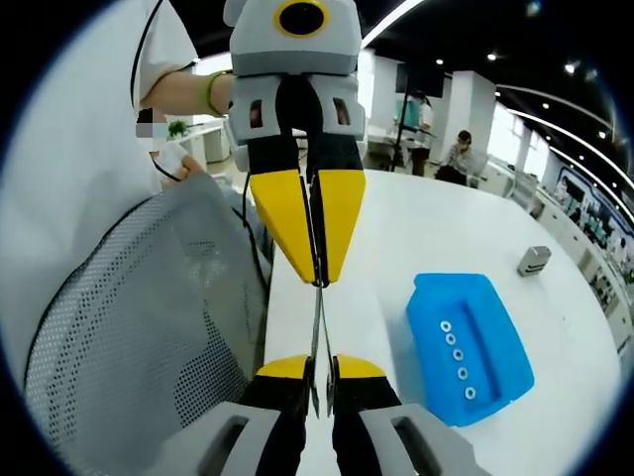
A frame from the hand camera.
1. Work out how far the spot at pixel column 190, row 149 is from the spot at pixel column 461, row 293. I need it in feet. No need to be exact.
about 12 ft
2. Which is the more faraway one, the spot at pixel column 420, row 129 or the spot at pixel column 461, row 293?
the spot at pixel column 420, row 129
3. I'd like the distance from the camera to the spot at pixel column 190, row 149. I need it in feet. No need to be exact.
about 9 ft
